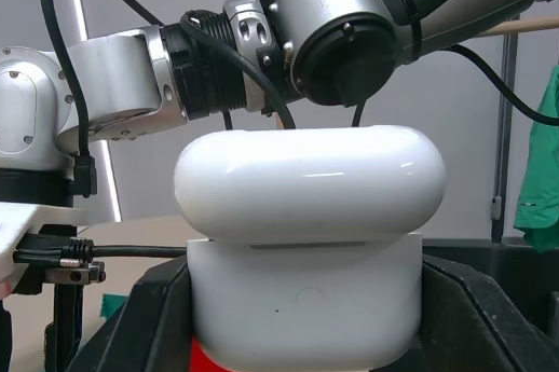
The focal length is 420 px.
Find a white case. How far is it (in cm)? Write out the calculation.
Position in the image: (307, 267)
Endpoints: (307, 129), (317, 371)
Span in the image = √((317 - 307)² + (371 - 129)²) = 242 px
True span ≈ 4.8 cm
Depth = focal length · true span / span in the image = 420 · 4.8 / 242 = 8.3 cm
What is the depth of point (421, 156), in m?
0.073
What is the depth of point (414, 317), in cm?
8.8
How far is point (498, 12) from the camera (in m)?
0.248
